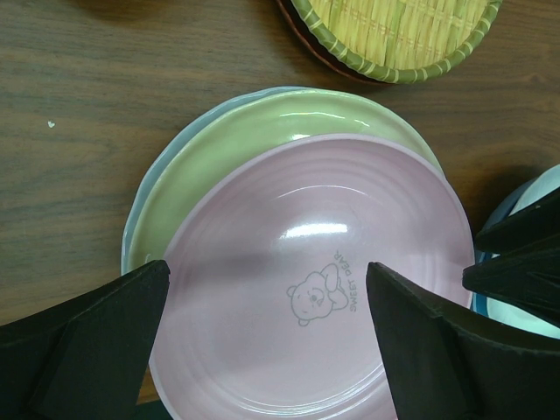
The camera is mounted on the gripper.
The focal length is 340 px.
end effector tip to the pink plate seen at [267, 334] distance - 7 cm
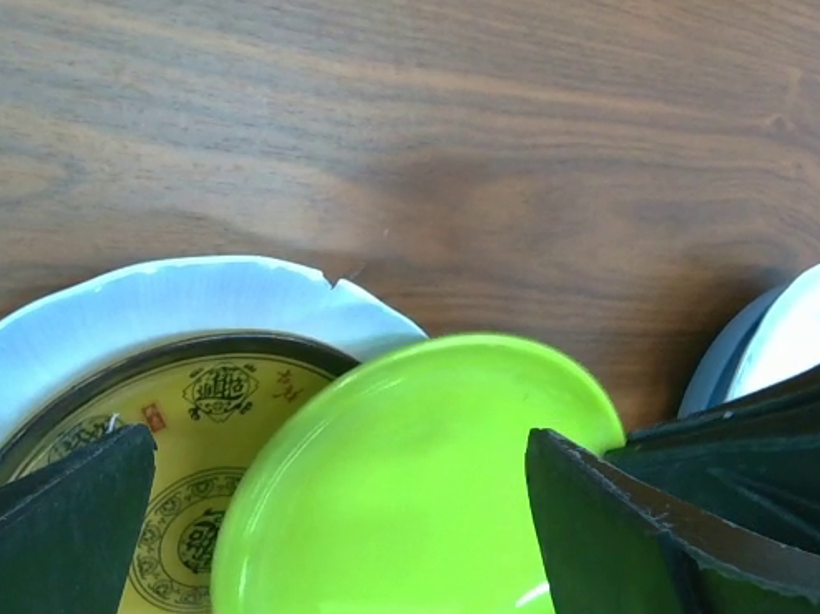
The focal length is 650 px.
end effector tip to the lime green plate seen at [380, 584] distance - 9 cm
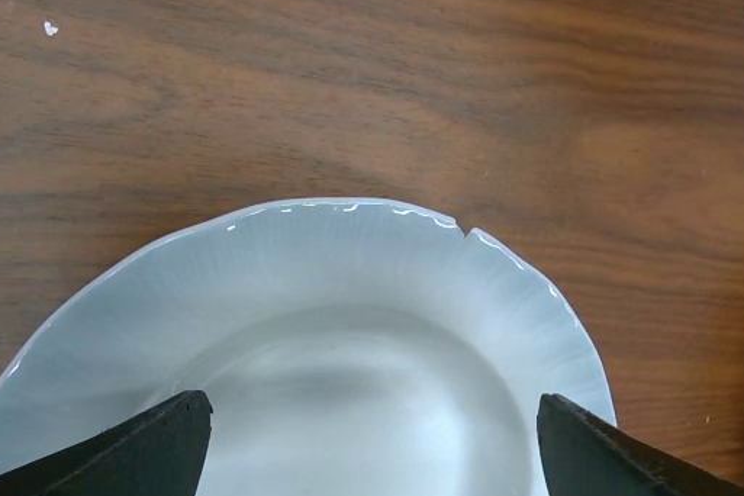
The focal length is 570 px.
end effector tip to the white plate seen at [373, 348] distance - 5 cm
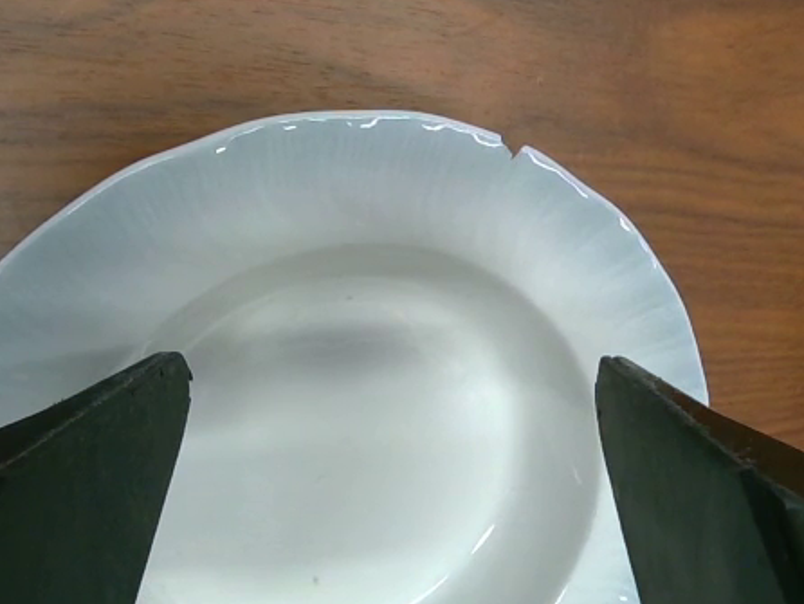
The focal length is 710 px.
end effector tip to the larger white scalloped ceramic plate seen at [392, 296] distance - 5 cm
